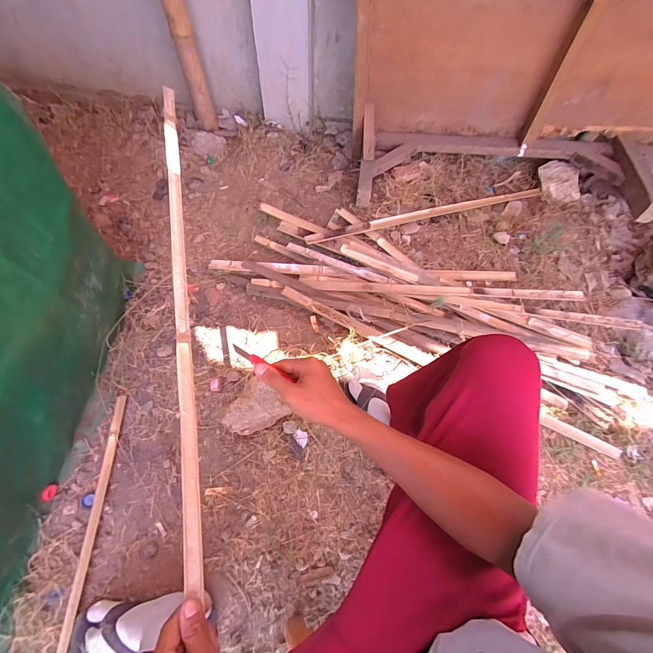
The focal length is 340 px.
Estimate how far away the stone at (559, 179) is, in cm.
123.6
